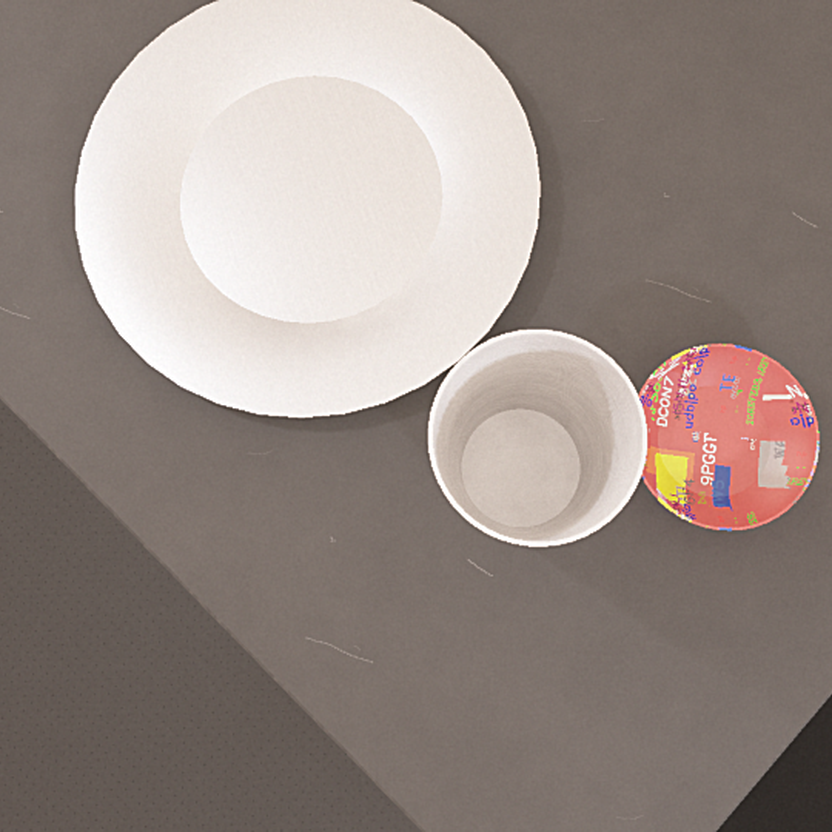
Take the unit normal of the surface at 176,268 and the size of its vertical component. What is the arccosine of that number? 17°
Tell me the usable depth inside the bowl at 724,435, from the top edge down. 2.0 cm
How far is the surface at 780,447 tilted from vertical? 46°
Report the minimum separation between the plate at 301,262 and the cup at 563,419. 3.2 cm
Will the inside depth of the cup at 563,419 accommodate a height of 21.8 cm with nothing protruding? No
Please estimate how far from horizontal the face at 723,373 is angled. 45°
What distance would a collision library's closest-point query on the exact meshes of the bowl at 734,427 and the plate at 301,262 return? 8.8 cm
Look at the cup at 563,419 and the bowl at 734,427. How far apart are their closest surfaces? 2.1 cm
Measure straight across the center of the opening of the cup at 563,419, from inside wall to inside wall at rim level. 8.5 cm
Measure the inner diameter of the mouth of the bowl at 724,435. 9.7 cm
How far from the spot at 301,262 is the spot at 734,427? 26.1 cm
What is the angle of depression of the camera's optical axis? 80°
